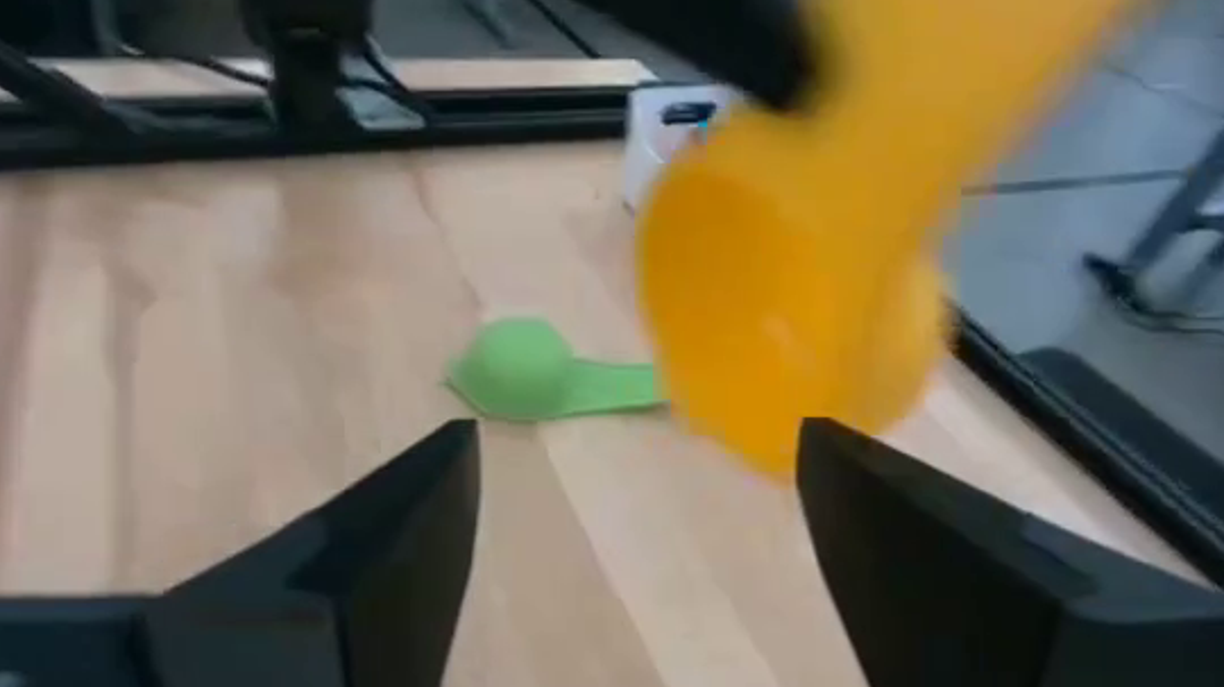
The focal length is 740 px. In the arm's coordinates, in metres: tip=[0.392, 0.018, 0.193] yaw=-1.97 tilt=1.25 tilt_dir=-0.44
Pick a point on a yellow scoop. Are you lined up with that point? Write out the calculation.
Yellow scoop: pixel (962, 3)
Spot straight below the gripper: below the image
Error right in the image ≈ 0.035 m
Error up in the image ≈ 0.027 m
Image right, in the arm's axes = (cos(yaw), sin(yaw)) = (cos(-1.97), sin(-1.97)) = (-0.389, -0.921)
Image up, in the arm's axes = (-sin(yaw), cos(yaw)) = (0.921, -0.389)
Move = error right × image right + error up × image up = 0.035 × (-0.389, -0.921) + 0.027 × (0.921, -0.389) = (0.011, -0.043) m
New position = tip + move = (0.392, 0.018) + (0.011, -0.043) = (0.403, -0.025) m
Distance to move = √(0.011² + (-0.043)²) = 0.044 m
Lined up (within 0.02 m)? 0.044 ≥ 0.02, so no
